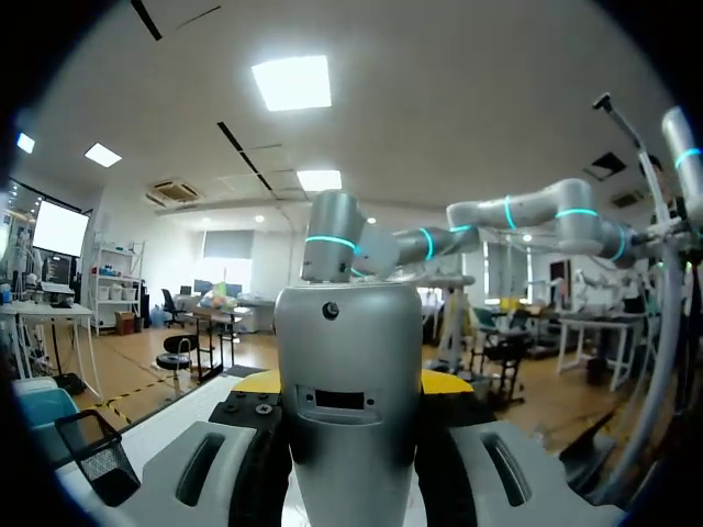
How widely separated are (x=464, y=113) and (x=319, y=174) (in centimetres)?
203.2

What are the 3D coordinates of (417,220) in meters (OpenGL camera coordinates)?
(1.187, 1.009, -4.371)

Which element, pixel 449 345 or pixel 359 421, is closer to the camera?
pixel 359 421

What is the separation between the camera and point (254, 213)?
164.87 inches

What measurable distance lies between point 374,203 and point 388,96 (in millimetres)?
2356

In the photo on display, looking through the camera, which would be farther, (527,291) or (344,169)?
(527,291)

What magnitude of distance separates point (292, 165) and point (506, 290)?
4.453m

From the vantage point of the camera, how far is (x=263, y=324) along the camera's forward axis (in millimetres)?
4952

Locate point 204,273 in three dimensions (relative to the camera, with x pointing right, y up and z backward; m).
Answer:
(-3.643, -0.052, -4.720)

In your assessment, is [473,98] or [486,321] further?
[486,321]

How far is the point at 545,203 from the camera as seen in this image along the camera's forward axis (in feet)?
1.385

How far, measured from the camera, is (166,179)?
8.339 ft

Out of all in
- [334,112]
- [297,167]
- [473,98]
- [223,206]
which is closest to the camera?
[473,98]

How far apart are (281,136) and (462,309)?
8.522 feet

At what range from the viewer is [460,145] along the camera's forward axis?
2099 mm

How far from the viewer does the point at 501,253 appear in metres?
4.194

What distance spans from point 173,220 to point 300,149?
4016mm

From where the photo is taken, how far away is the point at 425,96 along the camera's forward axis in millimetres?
1479

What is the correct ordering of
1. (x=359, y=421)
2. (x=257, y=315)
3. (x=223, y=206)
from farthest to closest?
(x=257, y=315) → (x=223, y=206) → (x=359, y=421)

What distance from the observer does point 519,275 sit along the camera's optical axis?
4043mm

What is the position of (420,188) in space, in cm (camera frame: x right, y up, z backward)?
(95.4, 126.6, -328.4)

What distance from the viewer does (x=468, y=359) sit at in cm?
263.3

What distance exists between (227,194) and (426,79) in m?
3.598
